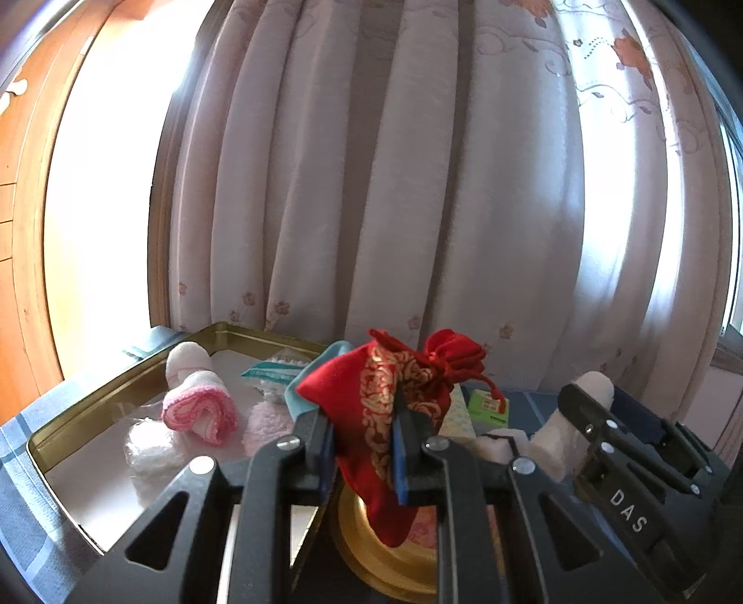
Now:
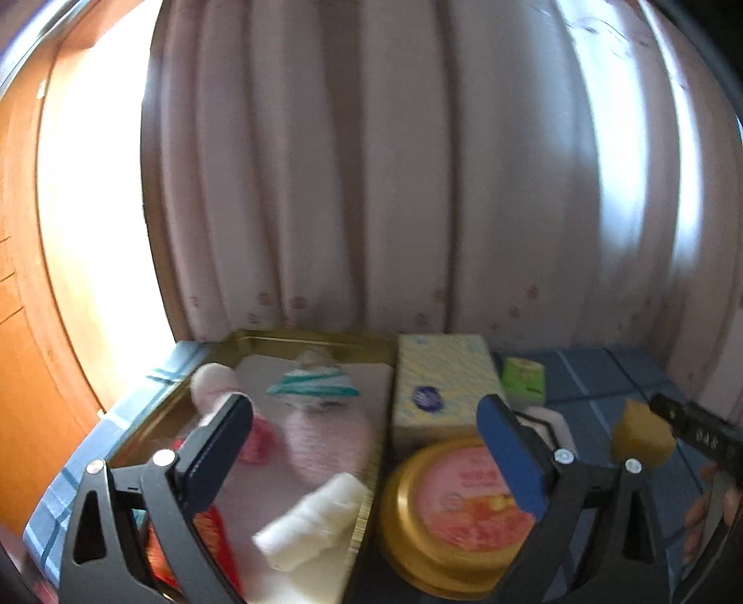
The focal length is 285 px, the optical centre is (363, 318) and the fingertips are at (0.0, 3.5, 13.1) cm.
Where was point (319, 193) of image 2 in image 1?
[320, 208]
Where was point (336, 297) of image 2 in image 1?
[317, 311]
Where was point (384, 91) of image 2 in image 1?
[397, 125]
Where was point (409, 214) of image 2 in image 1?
[399, 241]
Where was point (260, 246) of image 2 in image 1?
[255, 248]
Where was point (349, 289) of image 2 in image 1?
[330, 305]
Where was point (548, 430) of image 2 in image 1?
[509, 442]
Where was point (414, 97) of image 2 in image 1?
[423, 135]
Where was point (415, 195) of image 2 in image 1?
[407, 225]
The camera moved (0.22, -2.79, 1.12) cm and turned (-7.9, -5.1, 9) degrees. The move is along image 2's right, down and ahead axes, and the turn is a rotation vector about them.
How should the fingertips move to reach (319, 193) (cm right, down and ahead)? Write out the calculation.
Match in image 1: (320, 208)
Lens distortion: too large to triangulate
Depth by eye ≈ 26.8 cm
Right of the camera ≈ -4.5 cm
Down from the camera ≈ -12.7 cm
From the fingertips = (right, down, depth) − fingertips = (-4.5, -12.7, 26.8) − (0.0, 3.5, 13.1) = (-4.5, -16.2, 13.7) cm
Between the fingers? no
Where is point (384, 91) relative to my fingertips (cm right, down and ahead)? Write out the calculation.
Match in image 1: (397, 125)
Lens distortion: too large to triangulate
Depth by eye ≈ 21.2 cm
Right of the camera ≈ 2.0 cm
Down from the camera ≈ -22.1 cm
From the fingertips = (right, down, depth) − fingertips = (2.0, -22.1, 21.2) − (0.0, 3.5, 13.1) = (2.0, -25.6, 8.1) cm
Between the fingers? no
